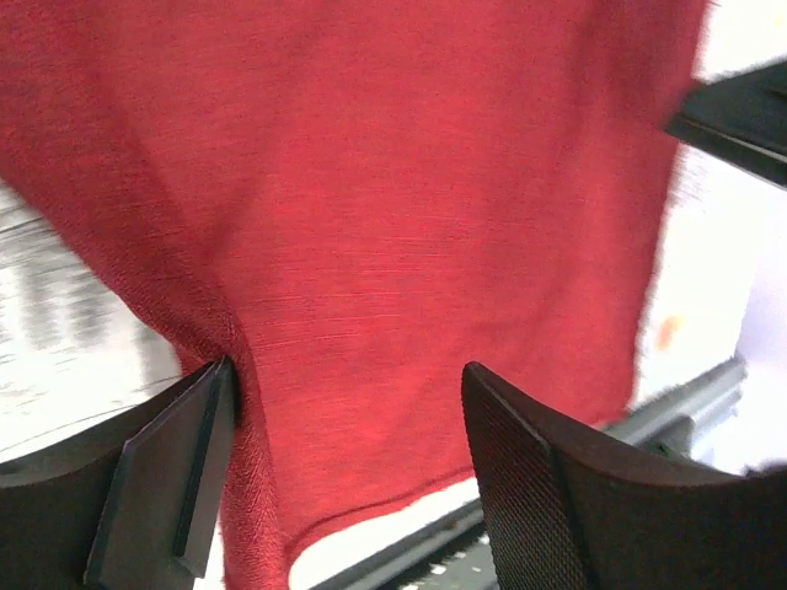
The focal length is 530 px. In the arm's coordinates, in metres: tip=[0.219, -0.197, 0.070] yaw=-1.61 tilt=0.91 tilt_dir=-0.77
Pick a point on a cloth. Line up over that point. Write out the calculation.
Cloth: at (352, 181)
Spot straight below the gripper: (246, 324)
Gap right in the image ~ 0.050 m
Gap up in the image ~ 0.050 m
Image right, in the arm's axes = (cos(yaw), sin(yaw)) = (cos(-1.61), sin(-1.61)) = (-0.039, -0.999)
Image up, in the arm's axes = (-sin(yaw), cos(yaw)) = (0.999, -0.039)
Move = gap right * image right + gap up * image up = 0.050 * (-0.039, -0.999) + 0.050 * (0.999, -0.039) = (0.048, -0.052) m
Target = tip + move = (0.219, -0.197) + (0.048, -0.052) = (0.267, -0.249) m
Length of the move = sqrt(0.048**2 + (-0.052)**2) = 0.071 m
Already lined up (within 0.02 m)? 0.071 >= 0.02, so no
